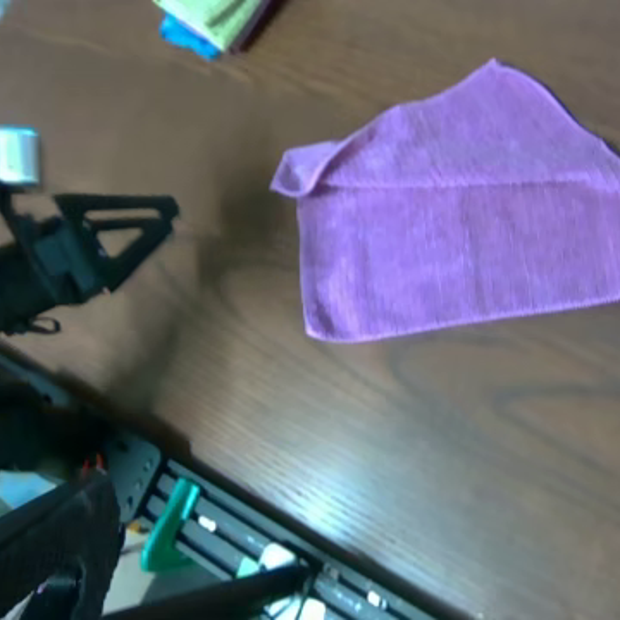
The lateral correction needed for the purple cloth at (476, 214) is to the right.
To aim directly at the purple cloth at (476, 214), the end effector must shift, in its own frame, down.
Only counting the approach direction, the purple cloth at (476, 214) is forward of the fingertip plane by 408 mm.
